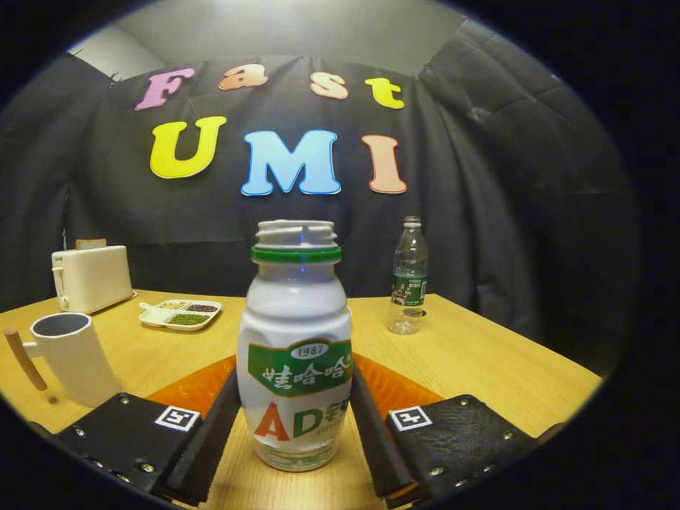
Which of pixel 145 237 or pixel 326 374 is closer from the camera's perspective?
pixel 326 374

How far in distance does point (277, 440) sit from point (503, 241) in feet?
2.967

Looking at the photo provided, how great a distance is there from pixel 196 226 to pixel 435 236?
0.874 metres

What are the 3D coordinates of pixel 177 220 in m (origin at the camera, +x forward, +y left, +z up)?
(0.681, 0.557, 0.145)

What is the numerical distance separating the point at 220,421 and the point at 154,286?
0.861 meters

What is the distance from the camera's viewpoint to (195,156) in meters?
0.689

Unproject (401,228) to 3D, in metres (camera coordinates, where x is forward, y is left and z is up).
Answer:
(0.860, -0.231, 0.111)

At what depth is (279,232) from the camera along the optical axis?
0.291 ft

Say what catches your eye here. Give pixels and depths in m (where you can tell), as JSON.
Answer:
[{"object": "bottle", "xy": [295, 349], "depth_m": 0.081}, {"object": "wooden table", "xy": [482, 356], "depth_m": 0.279}, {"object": "cup", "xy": [72, 356]}, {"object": "orange coaster", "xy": [392, 389], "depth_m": 0.096}]

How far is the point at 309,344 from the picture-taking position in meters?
0.083

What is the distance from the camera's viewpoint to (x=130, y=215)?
2.071ft

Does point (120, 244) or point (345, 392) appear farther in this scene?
point (120, 244)

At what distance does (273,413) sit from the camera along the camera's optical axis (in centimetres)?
8.2

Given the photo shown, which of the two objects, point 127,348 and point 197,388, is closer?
point 197,388

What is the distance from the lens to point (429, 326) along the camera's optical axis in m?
0.432

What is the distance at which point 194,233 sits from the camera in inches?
27.41

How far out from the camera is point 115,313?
1.113 ft

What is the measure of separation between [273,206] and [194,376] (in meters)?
0.733
